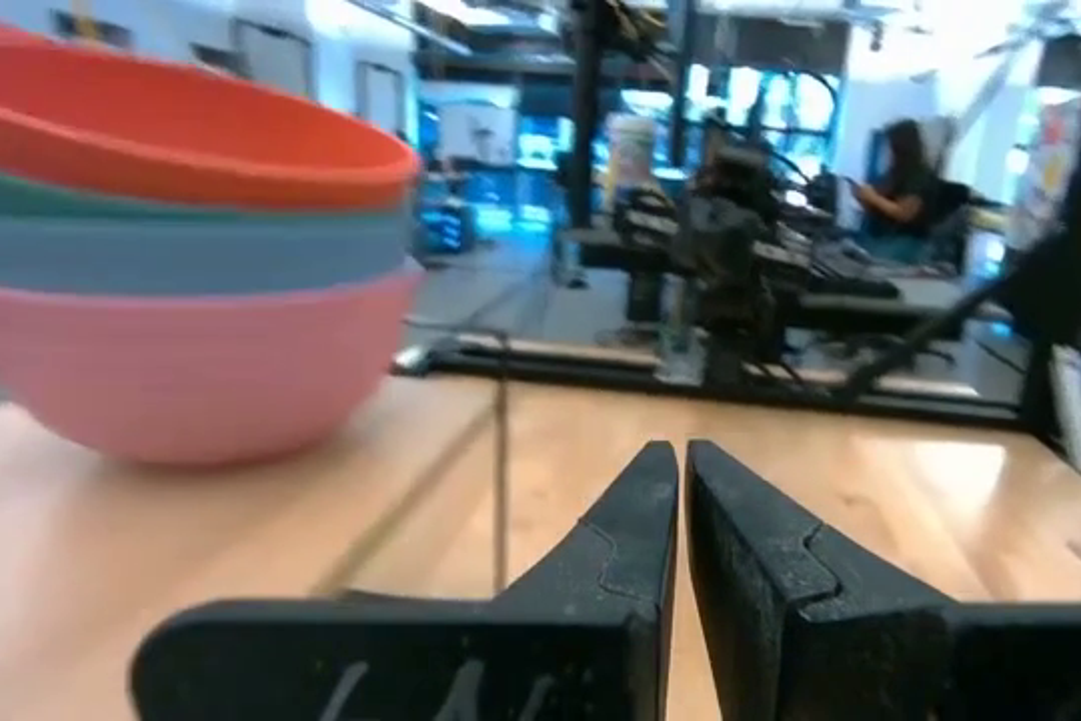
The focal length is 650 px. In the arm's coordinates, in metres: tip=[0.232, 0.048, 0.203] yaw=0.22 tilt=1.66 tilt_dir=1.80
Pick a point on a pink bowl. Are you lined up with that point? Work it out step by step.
Pink bowl: pixel (213, 381)
Where the gripper would land if lowered straight down: below the picture
Offset right in the picture ≈ -0.135 m
Offset up in the picture ≈ 0.084 m
Picture right, in the arm's axes = (cos(yaw), sin(yaw)) = (cos(0.22), sin(0.22)) = (0.976, 0.218)
Picture up, in the arm's axes = (-sin(yaw), cos(yaw)) = (-0.218, 0.976)
Move = offset right × picture right + offset up × picture up = -0.135 × (0.976, 0.218) + 0.084 × (-0.218, 0.976) = (-0.150, 0.053) m
Target = tip + move = (0.232, 0.048) + (-0.150, 0.053) = (0.082, 0.101) m
Length of the move = √((-0.150)² + 0.053²) = 0.159 m
Lined up (within 0.02 m)? 0.159 ≥ 0.02, so no
